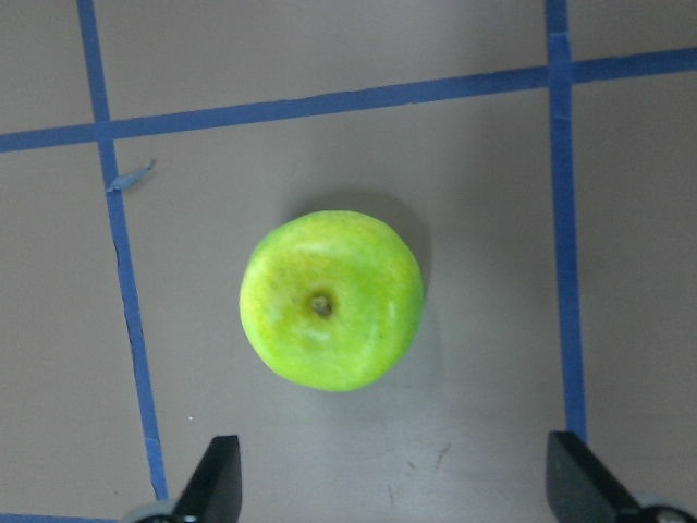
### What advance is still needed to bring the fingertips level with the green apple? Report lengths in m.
Around 0.048 m forward.

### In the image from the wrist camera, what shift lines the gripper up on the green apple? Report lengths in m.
Adjust 0.020 m left and 0.042 m up.

